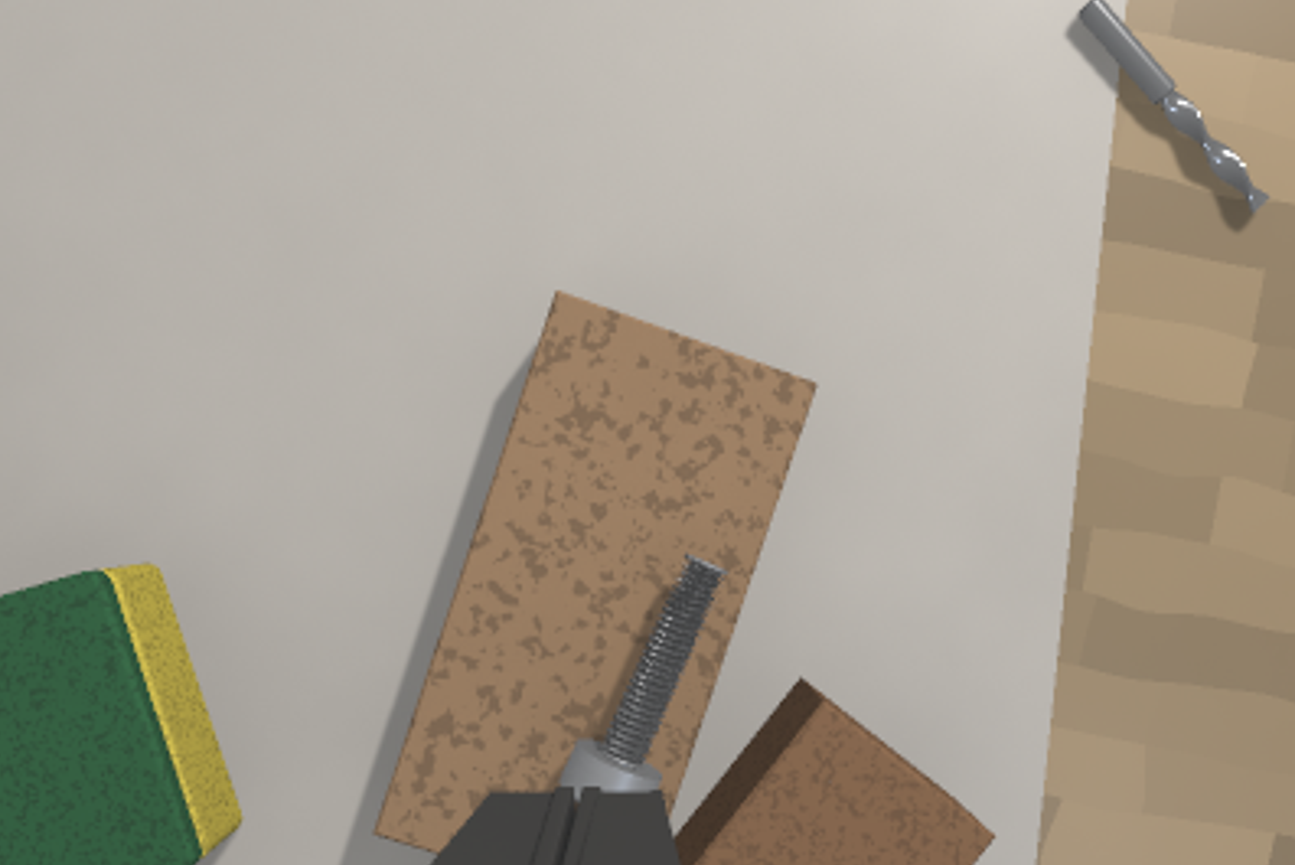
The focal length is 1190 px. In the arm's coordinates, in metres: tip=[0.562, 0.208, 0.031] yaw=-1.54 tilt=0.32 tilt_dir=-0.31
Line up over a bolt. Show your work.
Bolt: pixel (647, 693)
Going straight down, the gripper lands at: (604, 671)
Offset right in the picture ≈ 0.009 m
Offset up in the picture ≈ -0.003 m
Picture right, in the arm's axes = (cos(yaw), sin(yaw)) = (cos(-1.54), sin(-1.54)) = (0.031, -1.000)
Picture up, in the arm's axes = (-sin(yaw), cos(yaw)) = (1.000, 0.031)
Move = offset right × picture right + offset up × picture up = 0.009 × (0.031, -1.000) + (-0.003) × (1.000, 0.031) = (-0.003, -0.009) m
New position = tip + move = (0.562, 0.208) + (-0.003, -0.009) = (0.559, 0.199) m
Length of the move = √((-0.003)² + (-0.009)²) = 0.009 m
Lined up before moving (within 0.02 m)? 0.009 < 0.02, so yes
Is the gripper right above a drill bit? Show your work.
Drill bit: pixel (1166, 93)
Going straight down, the gripper lands at: (604, 671)
Offset right in the picture ≈ 0.130 m
Offset up in the picture ≈ 0.128 m
Picture right, in the arm's axes = (cos(yaw), sin(yaw)) = (cos(-1.54), sin(-1.54)) = (0.031, -1.000)
Picture up, in the arm's axes = (-sin(yaw), cos(yaw)) = (1.000, 0.031)
Move = offset right × picture right + offset up × picture up = 0.130 × (0.031, -1.000) + 0.128 × (1.000, 0.031) = (0.132, -0.126) m
New position = tip + move = (0.562, 0.208) + (0.132, -0.126) = (0.694, 0.082) m
Length of the move = √(0.132² + (-0.126)²) = 0.182 m
Lined up (within 0.02 m)? 0.182 ≥ 0.02, so no
